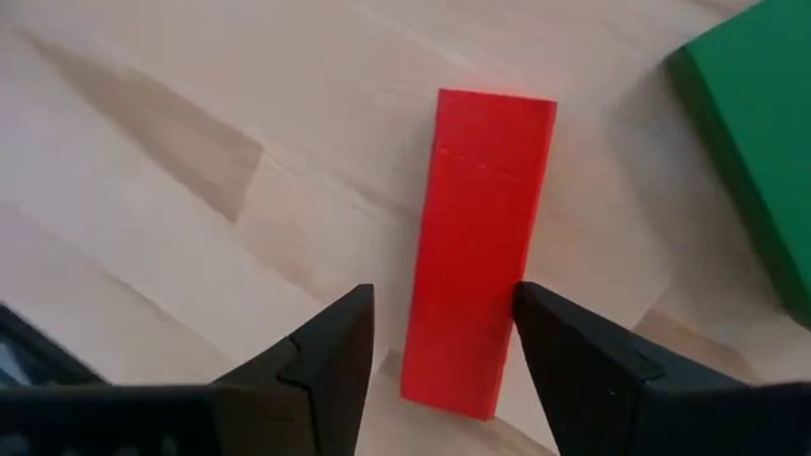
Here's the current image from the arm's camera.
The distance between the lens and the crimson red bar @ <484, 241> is 10.6 cm.
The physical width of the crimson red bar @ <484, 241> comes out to 2.8 cm.
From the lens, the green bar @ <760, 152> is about 9.0 cm away.
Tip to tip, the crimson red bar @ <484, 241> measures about 8.8 cm.
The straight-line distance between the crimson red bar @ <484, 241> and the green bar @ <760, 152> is 6.4 cm.
